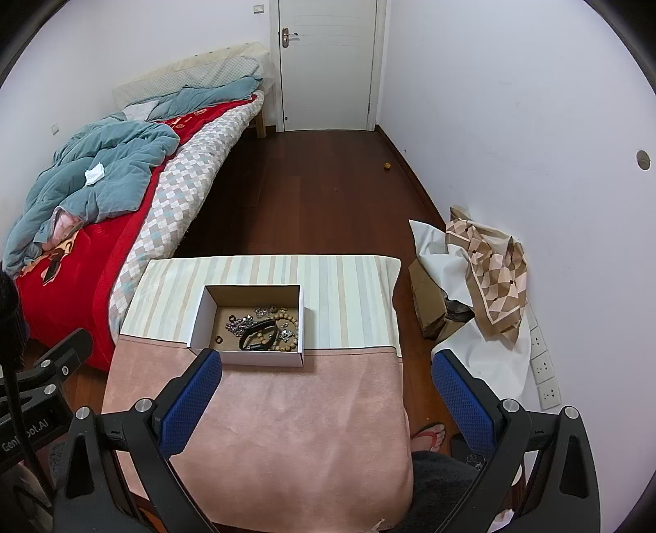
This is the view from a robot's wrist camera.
Of the sandal at pixel <431, 434> and the surface at <140, 365>, which sits deeper in the scene?
the sandal at pixel <431, 434>
closer one? the patterned scarf at pixel <492, 279> / the surface at <285, 126>
the patterned scarf at pixel <492, 279>
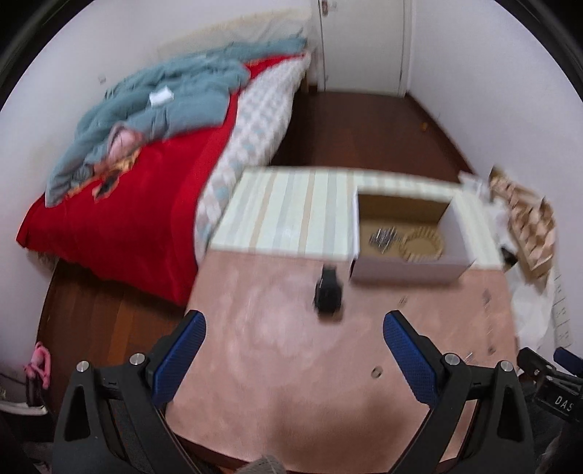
Of the striped cloth at pixel <292, 211> and the black watch at pixel <328, 294>, which sits deeper in the scene?
the striped cloth
closer one? the red bed at pixel <127, 204> / the box at pixel <407, 269>
the box
